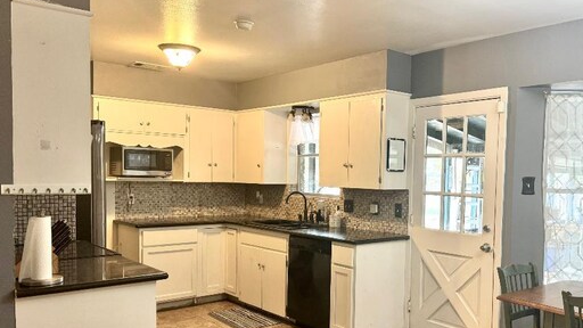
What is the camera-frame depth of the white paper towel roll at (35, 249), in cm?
233.0
